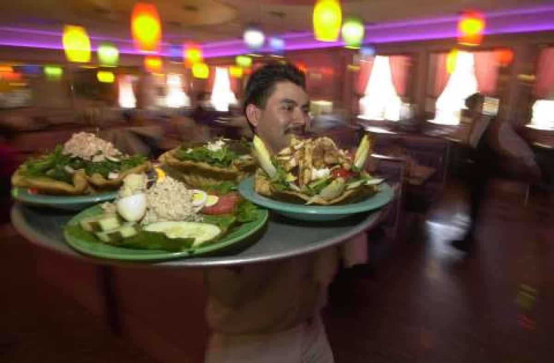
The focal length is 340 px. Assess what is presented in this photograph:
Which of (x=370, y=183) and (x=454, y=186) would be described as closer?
(x=370, y=183)

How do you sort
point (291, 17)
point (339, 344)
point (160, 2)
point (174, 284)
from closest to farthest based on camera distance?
point (174, 284) < point (339, 344) < point (160, 2) < point (291, 17)

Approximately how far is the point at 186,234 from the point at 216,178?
531 mm

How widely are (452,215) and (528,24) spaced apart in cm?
626

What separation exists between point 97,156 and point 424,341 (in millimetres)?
2982

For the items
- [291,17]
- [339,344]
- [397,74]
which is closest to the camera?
[339,344]

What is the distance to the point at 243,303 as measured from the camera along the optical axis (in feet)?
4.51

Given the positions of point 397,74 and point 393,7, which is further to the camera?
point 397,74

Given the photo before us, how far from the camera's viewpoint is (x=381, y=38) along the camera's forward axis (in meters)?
11.6

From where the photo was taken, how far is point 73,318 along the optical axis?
337cm

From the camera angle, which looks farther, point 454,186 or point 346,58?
point 346,58

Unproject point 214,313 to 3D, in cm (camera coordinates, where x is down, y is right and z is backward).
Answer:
(56, -27, -145)

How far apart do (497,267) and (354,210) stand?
14.2ft

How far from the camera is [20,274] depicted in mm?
4148

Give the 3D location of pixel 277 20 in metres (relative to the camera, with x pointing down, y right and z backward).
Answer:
(-4.86, 0.01, -10.28)

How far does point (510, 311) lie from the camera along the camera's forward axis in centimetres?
341

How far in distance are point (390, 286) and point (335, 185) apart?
3230 mm

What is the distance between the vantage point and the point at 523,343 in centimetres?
297

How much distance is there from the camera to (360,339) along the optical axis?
3045 mm

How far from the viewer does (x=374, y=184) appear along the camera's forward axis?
1181 mm

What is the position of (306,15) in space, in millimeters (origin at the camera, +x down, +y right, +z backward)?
(-4693, 828, -9625)

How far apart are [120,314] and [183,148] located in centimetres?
212

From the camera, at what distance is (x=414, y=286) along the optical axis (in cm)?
386
